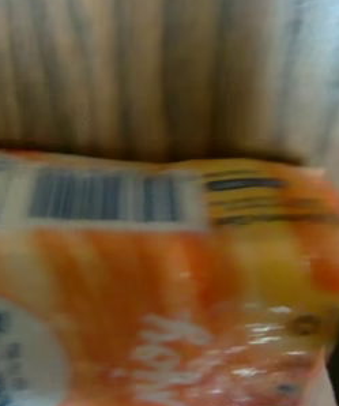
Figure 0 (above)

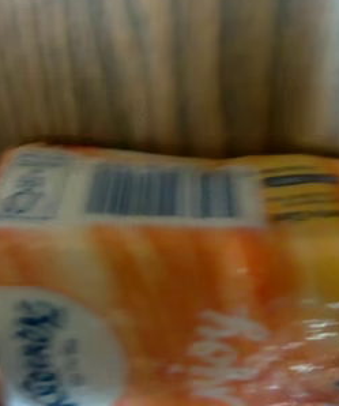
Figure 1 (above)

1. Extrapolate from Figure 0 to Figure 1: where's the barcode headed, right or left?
Right.
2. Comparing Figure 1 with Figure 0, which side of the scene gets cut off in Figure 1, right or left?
Right.
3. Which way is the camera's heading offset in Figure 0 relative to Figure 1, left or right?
Right.
